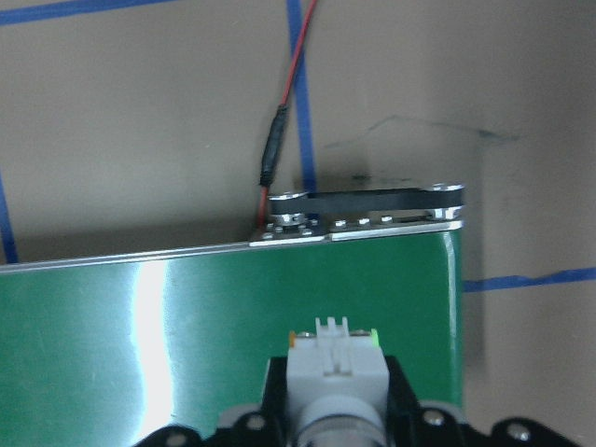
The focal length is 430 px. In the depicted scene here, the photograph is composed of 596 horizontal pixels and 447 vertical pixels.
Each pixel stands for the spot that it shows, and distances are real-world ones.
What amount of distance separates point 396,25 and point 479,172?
119 millimetres

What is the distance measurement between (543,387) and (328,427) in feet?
0.988

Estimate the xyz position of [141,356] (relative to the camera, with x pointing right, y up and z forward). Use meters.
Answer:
(-0.103, -0.087, 0.283)

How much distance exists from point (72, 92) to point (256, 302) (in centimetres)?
20.3

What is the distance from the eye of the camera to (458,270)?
0.262m

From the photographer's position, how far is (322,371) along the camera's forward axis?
13.6cm

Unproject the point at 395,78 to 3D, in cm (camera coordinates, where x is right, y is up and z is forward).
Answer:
(6.9, 10.1, 30.1)

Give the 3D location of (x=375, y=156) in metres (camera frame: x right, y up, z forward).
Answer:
(0.056, 0.049, 0.312)

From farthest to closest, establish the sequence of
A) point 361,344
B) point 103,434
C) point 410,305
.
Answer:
point 103,434 → point 410,305 → point 361,344

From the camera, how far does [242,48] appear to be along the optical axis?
0.301m

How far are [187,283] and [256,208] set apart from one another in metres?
0.081

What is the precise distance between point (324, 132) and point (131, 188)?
150mm

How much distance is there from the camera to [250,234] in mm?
328

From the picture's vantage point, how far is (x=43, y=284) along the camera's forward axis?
275 millimetres

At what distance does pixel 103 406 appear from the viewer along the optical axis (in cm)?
29.3

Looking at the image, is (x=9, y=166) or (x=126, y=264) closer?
(x=126, y=264)

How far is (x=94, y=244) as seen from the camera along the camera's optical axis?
1.097 feet

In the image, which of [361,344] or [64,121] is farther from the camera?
[64,121]

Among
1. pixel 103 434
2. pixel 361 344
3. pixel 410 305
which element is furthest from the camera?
pixel 103 434

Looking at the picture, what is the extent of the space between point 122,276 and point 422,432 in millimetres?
217

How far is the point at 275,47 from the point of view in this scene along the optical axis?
0.300 metres

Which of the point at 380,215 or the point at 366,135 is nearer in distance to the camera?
the point at 380,215

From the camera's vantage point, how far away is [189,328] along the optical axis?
277 millimetres
